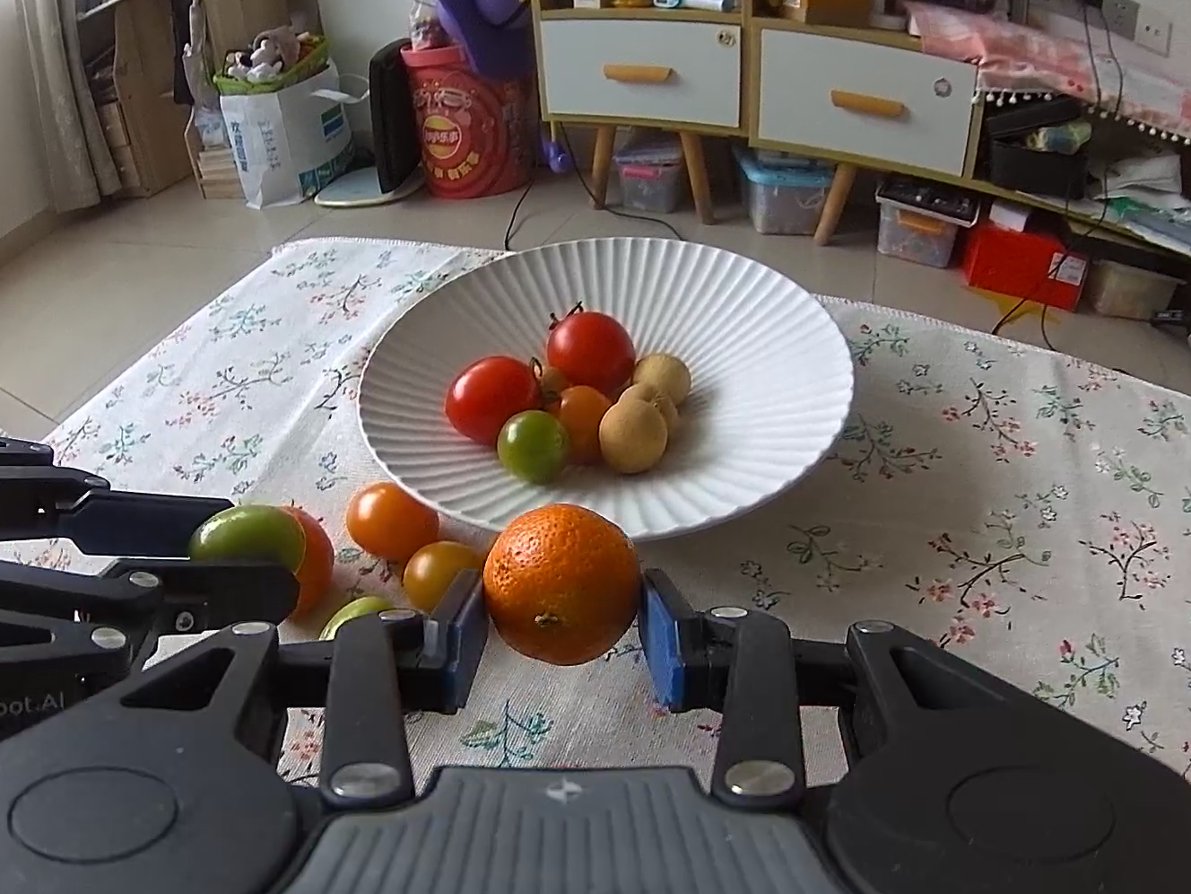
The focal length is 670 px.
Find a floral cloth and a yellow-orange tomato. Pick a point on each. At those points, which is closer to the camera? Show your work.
Floral cloth: pixel (1077, 526), depth ≈ 23.7 cm
Yellow-orange tomato: pixel (584, 405), depth ≈ 27.0 cm
Comparison: 23.7 < 27.0
Answer: floral cloth
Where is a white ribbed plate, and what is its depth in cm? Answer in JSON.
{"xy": [769, 360], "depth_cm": 29.2}
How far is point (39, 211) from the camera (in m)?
1.706
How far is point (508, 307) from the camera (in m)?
0.345
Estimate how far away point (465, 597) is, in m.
0.122
